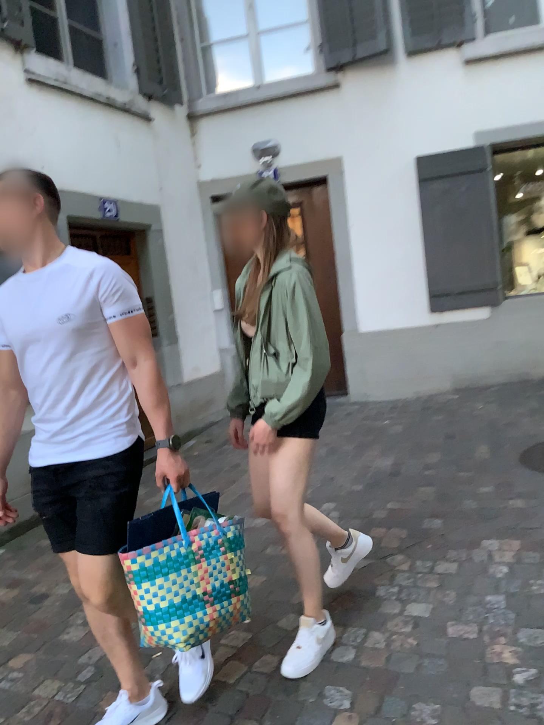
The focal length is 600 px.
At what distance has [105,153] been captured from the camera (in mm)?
4609

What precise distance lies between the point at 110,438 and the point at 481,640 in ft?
4.73

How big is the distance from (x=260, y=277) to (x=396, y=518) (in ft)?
5.51

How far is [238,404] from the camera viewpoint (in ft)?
7.52

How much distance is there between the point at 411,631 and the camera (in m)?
2.17

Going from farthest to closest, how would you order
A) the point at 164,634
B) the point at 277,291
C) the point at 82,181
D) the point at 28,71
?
the point at 82,181 > the point at 28,71 > the point at 277,291 > the point at 164,634

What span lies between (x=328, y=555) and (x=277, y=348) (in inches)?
40.1

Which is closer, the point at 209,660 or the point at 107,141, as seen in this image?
the point at 209,660

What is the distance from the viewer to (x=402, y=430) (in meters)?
4.54

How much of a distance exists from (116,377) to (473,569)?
5.62 ft

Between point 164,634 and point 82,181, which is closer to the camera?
point 164,634

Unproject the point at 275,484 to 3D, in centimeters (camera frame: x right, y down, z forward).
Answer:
(1, 45, 209)

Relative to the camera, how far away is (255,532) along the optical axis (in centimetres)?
210

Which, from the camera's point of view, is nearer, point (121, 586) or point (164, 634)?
point (164, 634)

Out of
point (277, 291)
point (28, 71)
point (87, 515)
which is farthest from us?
point (28, 71)

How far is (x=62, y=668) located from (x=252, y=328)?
1.47m

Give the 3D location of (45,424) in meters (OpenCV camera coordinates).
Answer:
(-0.68, 0.21, 1.81)

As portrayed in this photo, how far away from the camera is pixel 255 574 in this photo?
91.5 inches

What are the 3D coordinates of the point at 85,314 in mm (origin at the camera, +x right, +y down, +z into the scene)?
(-537, -116, 1745)

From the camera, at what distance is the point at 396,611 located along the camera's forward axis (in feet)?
7.59

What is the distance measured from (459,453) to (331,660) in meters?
2.15

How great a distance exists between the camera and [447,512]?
309cm

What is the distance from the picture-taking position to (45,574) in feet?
10.3
